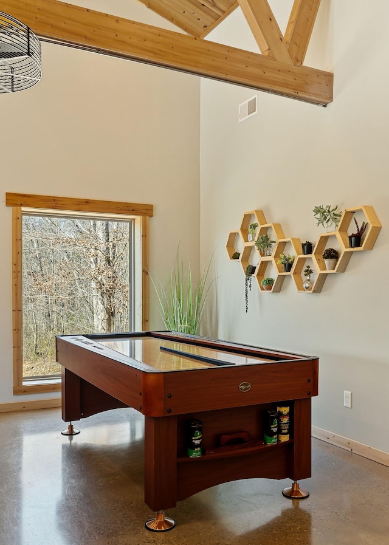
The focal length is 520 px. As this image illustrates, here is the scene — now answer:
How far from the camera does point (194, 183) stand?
6.15 m

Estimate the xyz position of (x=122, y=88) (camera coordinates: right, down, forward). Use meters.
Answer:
(-0.80, -2.04, 5.72)

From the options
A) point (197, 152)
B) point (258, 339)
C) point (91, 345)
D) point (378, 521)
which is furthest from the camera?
point (197, 152)

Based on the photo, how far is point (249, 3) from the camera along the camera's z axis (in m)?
3.92

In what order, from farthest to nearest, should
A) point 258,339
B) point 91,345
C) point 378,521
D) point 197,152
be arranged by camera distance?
point 197,152 > point 258,339 > point 91,345 > point 378,521

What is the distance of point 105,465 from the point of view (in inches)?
141

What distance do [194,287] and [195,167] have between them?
144cm

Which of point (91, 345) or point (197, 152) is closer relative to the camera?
point (91, 345)

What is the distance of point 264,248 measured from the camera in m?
4.86

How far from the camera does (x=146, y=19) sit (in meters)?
5.86

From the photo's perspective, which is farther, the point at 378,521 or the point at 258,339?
the point at 258,339

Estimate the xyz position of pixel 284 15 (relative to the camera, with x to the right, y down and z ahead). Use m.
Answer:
(0.83, -2.36, 4.73)

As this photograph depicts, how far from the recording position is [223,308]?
5.72 m

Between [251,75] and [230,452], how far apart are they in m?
2.69

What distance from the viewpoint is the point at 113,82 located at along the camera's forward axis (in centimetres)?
567

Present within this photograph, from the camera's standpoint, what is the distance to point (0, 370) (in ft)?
16.7

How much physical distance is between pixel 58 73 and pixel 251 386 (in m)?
4.12

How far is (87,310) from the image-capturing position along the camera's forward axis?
5.79 metres

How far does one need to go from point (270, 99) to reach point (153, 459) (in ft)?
11.9

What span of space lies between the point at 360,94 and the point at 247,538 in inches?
125

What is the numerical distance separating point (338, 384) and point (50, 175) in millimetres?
3465

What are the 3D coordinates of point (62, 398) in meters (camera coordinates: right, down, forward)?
(-1.11, 1.07, 4.35)

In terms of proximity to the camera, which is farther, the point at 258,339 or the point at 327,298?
the point at 258,339
